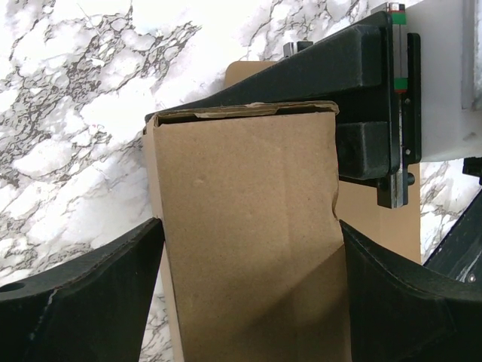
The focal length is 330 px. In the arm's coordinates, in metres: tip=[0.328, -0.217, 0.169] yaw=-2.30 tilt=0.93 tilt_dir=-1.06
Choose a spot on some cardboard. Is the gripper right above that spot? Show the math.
Cardboard: pixel (242, 165)
Where the gripper would land: (246, 226)
Gap right in the image ≈ -0.016 m
Gap up in the image ≈ 0.026 m
Image right, in the arm's axes = (cos(yaw), sin(yaw)) = (cos(-2.30), sin(-2.30)) = (-0.666, -0.746)
Image up, in the arm's axes = (-sin(yaw), cos(yaw)) = (0.746, -0.666)
Move = gap right × image right + gap up × image up = -0.016 × (-0.666, -0.746) + 0.026 × (0.746, -0.666) = (0.030, -0.005) m
Target = tip + move = (0.328, -0.217) + (0.030, -0.005) = (0.358, -0.222) m
Length of the move = √(0.030² + (-0.005)²) = 0.030 m
Lined up (within 0.02 m)? 0.030 ≥ 0.02, so no
